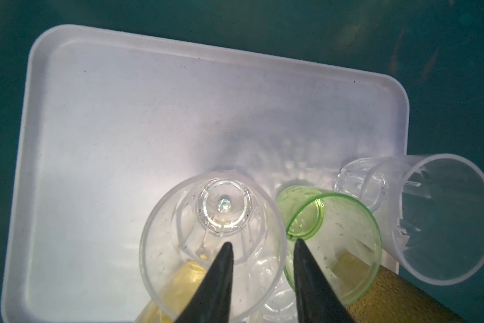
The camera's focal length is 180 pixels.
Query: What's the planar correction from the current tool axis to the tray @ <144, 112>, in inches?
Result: Move 4.6 in to the left and 1.2 in up.
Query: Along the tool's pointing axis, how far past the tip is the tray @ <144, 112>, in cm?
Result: It's 12.2 cm.
